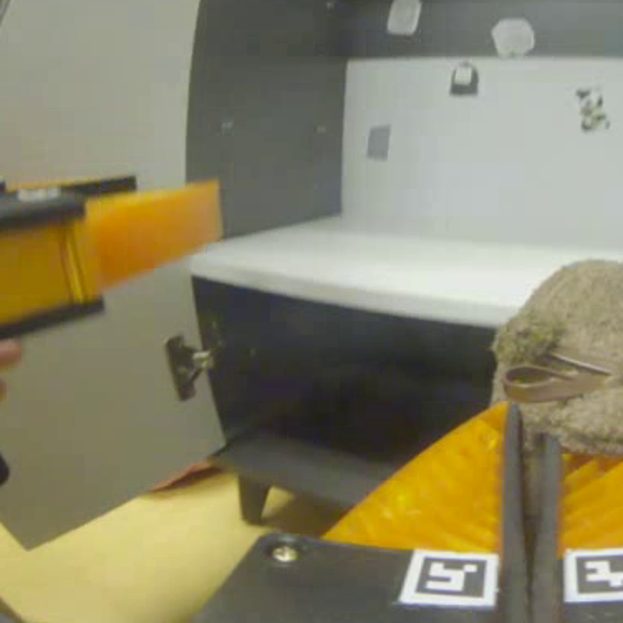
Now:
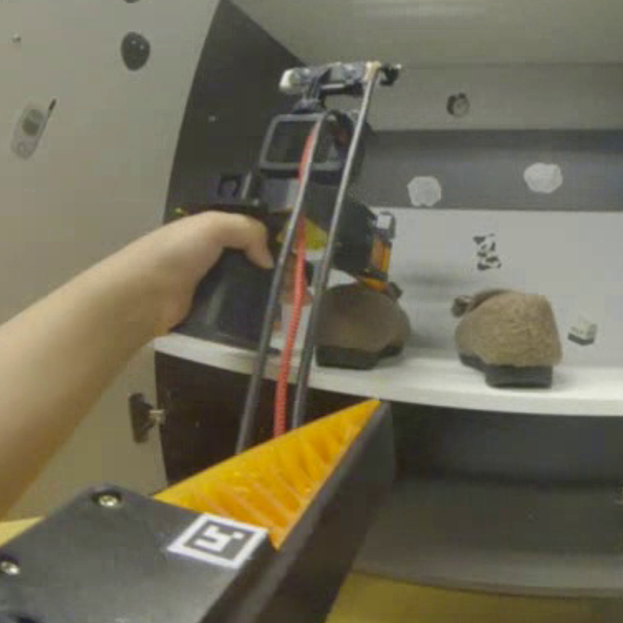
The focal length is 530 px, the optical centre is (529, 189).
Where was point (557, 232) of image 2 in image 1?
out of view
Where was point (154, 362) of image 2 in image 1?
[191, 289]
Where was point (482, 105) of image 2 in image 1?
out of view
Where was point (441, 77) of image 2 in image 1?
out of view
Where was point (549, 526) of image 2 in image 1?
out of view
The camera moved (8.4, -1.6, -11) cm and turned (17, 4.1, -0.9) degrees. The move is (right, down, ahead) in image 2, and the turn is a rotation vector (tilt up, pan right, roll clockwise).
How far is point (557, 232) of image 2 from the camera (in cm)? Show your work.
Match in image 1: out of view, so can't triangulate
Estimated depth ≈ 67.5 cm
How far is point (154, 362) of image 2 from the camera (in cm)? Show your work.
Match in image 1: (191, 289)
Lens distortion: too large to triangulate
Estimated depth ≈ 41.3 cm
